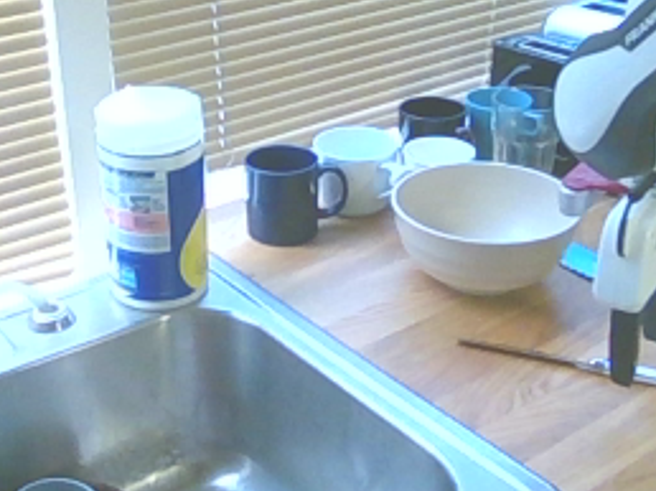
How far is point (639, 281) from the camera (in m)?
0.752
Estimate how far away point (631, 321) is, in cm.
80.7
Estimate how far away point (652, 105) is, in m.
0.620
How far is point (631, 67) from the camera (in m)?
0.626
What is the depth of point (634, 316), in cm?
80.3
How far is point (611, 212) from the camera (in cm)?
76.5
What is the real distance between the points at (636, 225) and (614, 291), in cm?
5.4
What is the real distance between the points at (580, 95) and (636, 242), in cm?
14.9
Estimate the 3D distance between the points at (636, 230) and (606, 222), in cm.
2.2
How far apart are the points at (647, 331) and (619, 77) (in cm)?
36.8
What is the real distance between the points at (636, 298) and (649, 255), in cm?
3.4
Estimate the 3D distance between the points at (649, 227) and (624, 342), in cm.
12.5
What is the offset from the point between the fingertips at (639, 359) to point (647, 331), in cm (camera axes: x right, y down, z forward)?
2.0, -2.0, 2.9
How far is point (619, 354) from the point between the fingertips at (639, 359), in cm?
6.2
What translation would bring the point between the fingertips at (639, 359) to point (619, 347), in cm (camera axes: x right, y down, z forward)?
-4.0, -2.0, -5.1
